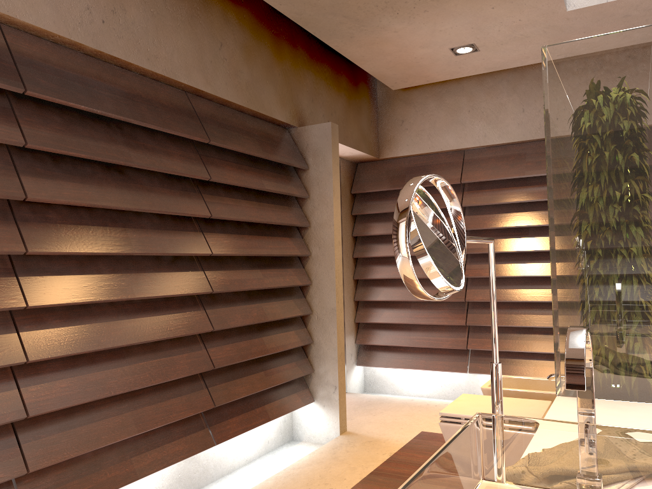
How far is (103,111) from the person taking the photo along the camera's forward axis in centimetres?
228

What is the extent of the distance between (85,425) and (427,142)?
3.48 metres

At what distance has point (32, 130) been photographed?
6.70ft

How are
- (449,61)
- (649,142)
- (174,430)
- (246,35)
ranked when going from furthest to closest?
(449,61) → (246,35) → (174,430) → (649,142)

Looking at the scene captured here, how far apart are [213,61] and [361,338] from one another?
2.78 m

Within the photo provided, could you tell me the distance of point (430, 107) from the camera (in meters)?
4.74

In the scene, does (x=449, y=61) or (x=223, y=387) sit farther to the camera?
(x=449, y=61)

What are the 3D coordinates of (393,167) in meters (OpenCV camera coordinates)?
(0.59, -0.68, 4.93)

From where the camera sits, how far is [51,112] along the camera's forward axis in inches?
85.7

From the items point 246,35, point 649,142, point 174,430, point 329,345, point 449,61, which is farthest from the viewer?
point 449,61

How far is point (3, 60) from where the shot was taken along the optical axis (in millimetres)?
1986

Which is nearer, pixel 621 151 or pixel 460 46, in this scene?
pixel 621 151

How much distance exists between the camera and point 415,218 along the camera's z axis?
2.52 ft

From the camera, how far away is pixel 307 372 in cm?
360

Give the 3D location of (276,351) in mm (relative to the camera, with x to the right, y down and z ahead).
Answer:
(-291, 624, 3284)

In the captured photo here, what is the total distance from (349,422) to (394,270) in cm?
144

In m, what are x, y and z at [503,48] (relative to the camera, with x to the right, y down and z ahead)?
(1.19, -1.32, 3.79)

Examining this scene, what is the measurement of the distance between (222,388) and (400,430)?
1324 millimetres

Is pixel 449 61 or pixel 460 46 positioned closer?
pixel 460 46

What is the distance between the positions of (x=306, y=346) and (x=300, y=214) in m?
0.86

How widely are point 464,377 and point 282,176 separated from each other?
236 centimetres

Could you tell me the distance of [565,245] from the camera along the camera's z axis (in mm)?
1904

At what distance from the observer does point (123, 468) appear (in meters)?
2.33
